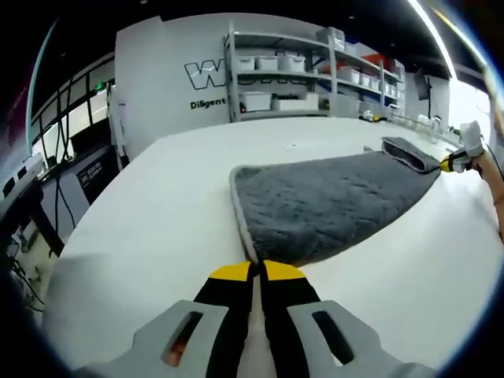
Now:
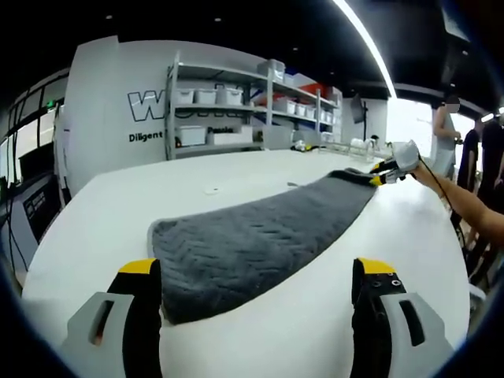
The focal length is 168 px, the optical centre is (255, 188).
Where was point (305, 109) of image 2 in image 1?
[370, 80]
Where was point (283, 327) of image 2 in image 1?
[374, 282]
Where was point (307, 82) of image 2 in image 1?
[369, 52]
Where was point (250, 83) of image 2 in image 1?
[312, 51]
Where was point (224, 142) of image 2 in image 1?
[290, 108]
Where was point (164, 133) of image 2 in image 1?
[227, 99]
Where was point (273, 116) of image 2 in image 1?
[338, 84]
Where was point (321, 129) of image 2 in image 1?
[386, 103]
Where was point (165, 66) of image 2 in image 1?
[220, 37]
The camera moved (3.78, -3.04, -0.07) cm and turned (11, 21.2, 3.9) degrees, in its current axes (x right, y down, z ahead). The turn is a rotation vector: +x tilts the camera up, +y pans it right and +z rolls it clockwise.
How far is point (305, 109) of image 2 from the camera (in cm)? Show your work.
In image 1: (370, 80)
Lens distortion: too large to triangulate
Estimated depth ≈ 316.0 cm
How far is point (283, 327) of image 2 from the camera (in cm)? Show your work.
In image 1: (374, 282)
Lens distortion: too large to triangulate
Estimated depth ≈ 10.3 cm
